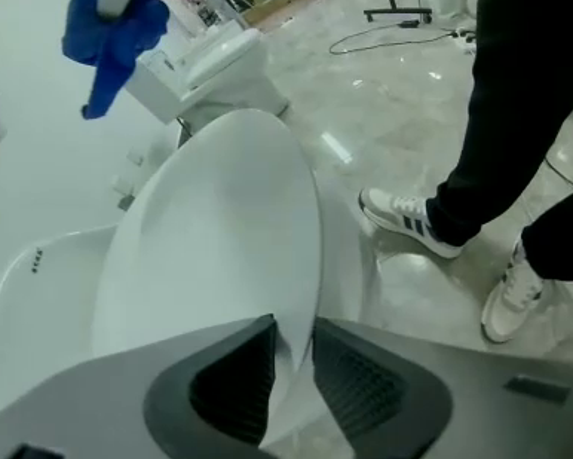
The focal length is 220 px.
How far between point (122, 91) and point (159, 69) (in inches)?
22.29

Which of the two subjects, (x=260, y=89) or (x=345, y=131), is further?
(x=260, y=89)

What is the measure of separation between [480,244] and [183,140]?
185.4cm

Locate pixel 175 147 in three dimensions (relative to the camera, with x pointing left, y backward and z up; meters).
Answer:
(0.795, -1.441, 0.572)

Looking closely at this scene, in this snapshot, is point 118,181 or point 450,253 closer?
point 450,253

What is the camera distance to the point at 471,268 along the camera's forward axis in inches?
18.13

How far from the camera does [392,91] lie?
0.847m

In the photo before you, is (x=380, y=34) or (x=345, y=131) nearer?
(x=345, y=131)

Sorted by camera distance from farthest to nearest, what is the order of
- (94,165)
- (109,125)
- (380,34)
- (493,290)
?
(380,34)
(109,125)
(94,165)
(493,290)

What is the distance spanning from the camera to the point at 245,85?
102.6cm

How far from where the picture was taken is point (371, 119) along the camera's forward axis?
834 millimetres

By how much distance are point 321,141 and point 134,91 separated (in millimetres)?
911

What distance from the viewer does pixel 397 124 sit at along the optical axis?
0.762 meters

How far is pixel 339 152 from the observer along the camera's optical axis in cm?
84.5

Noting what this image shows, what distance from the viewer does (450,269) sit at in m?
0.485

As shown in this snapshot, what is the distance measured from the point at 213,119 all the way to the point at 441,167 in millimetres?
1200

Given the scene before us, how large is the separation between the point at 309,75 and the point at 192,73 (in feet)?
2.484

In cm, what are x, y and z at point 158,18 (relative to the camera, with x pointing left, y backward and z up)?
(10.7, -12.2, 16.9)

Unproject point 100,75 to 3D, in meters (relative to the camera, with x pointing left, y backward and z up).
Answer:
(0.154, -0.127, 0.122)

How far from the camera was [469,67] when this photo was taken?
675mm

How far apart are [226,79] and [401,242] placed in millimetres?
1027

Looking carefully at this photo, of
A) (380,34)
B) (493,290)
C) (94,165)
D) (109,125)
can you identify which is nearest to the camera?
(493,290)

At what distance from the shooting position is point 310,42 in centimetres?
154.6
